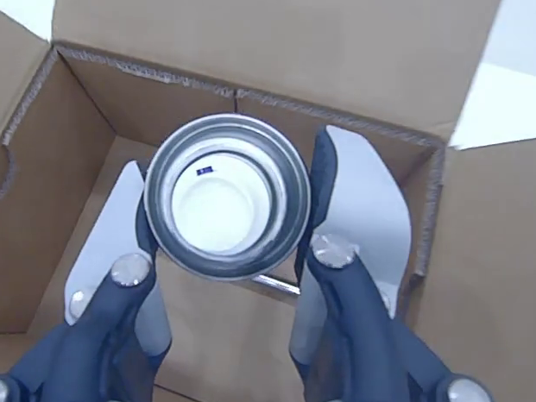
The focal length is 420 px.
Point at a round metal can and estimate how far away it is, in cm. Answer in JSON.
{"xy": [228, 190], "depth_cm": 10.3}
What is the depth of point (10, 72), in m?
0.303
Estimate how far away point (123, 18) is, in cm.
30.8
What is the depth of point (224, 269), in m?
0.101
